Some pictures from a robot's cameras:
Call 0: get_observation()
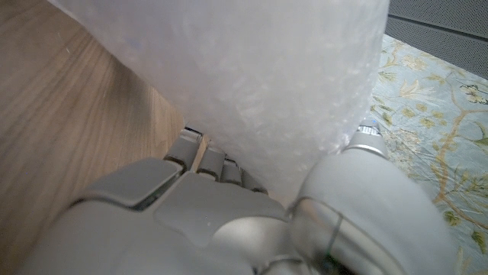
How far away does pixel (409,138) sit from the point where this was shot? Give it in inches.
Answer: 18.0
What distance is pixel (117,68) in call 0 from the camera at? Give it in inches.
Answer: 11.0
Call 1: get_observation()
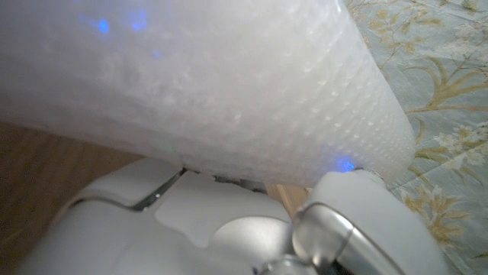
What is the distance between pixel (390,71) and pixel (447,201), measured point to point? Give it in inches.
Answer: 11.5
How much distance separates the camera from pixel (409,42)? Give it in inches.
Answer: 16.5
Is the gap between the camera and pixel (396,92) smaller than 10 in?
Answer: No
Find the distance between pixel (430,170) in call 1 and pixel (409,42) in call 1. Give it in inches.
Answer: 11.5
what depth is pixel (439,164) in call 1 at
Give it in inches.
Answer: 13.2
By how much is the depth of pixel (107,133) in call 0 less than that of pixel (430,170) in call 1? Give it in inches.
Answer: 5.8
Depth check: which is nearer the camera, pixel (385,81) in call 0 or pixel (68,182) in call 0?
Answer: pixel (68,182) in call 0
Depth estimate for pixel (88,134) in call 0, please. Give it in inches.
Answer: 6.7
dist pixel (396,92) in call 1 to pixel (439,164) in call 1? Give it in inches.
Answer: 6.7
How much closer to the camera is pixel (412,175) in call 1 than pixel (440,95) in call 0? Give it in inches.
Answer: 6.0
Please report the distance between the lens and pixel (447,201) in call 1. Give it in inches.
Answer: 12.5
